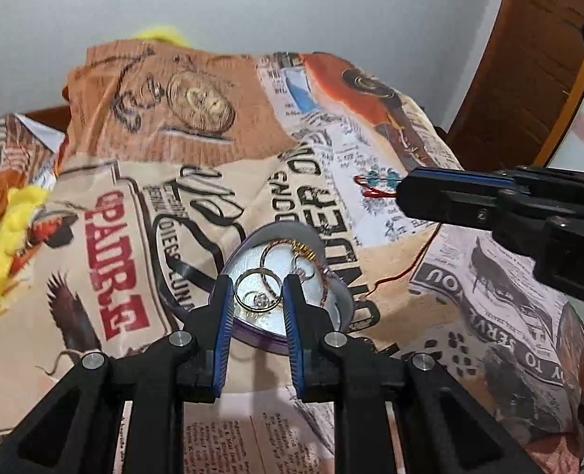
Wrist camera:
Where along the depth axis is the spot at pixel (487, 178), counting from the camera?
9.9 cm

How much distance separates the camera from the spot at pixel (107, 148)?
33.0 cm

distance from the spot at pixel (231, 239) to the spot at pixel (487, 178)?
19.1 cm

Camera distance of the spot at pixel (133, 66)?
35.4 cm

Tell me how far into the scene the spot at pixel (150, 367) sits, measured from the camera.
6.5 cm

